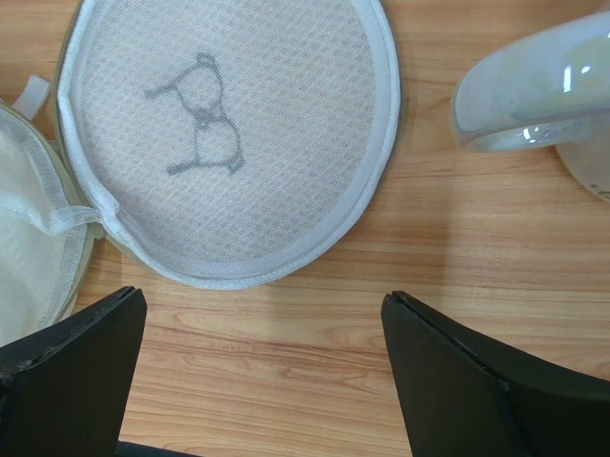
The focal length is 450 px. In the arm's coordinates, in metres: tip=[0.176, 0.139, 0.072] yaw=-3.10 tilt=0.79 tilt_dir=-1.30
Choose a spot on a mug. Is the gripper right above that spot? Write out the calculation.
Mug: pixel (596, 88)
Spot straight below the gripper: (292, 272)
Offset right in the picture ≈ 0.078 m
Offset up in the picture ≈ 0.055 m
Picture right, in the arm's axes = (cos(yaw), sin(yaw)) = (cos(-3.10), sin(-3.10)) = (-0.999, -0.042)
Picture up, in the arm's axes = (-sin(yaw), cos(yaw)) = (0.042, -0.999)
Move = offset right × picture right + offset up × picture up = 0.078 × (-0.999, -0.042) + 0.055 × (0.042, -0.999) = (-0.076, -0.058) m
Goal = tip + move = (0.176, 0.139) + (-0.076, -0.058) = (0.100, 0.081) m
Length of the move = √((-0.076)² + (-0.058)²) = 0.096 m
Lined up (within 0.02 m)? 0.096 ≥ 0.02, so no
